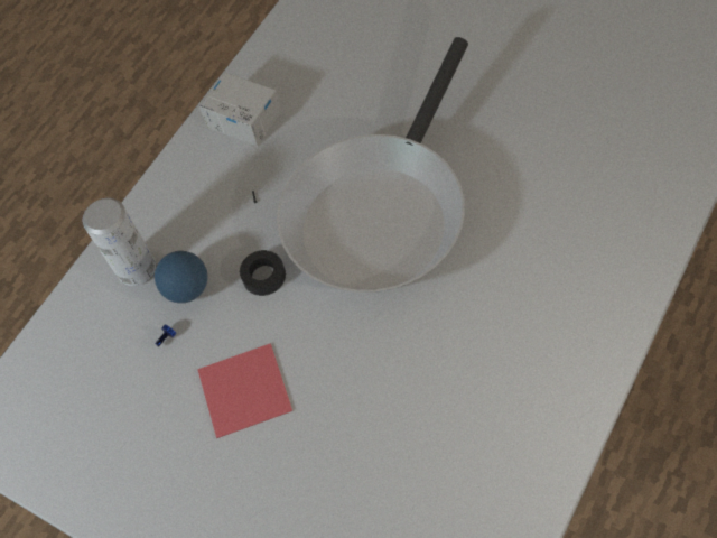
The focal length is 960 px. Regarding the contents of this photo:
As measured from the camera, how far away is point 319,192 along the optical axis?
1290 mm

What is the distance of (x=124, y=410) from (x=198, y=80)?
1.593 metres

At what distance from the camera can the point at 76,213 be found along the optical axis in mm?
2415

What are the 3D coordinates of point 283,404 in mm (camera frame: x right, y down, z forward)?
(-89, 161, 1142)

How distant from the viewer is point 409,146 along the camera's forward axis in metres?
1.269

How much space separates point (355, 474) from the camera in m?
1.092

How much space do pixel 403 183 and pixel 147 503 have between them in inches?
20.57

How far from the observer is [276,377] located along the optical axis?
1161 millimetres

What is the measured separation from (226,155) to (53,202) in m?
1.246

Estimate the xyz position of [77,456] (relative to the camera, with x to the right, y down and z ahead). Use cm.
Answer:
(-33.4, 22.4, 114.2)

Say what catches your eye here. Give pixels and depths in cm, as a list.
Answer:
- can (119,241): 116.2 cm
- ball (180,277): 118.0 cm
- tile (244,390): 115.7 cm

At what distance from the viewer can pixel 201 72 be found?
8.562 ft

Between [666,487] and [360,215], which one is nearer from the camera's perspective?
[360,215]

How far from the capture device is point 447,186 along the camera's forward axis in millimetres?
1242

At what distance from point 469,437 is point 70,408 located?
0.488 metres

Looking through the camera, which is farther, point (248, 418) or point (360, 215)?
point (360, 215)

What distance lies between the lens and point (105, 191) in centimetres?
244.1

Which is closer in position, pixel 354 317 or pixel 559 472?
pixel 559 472
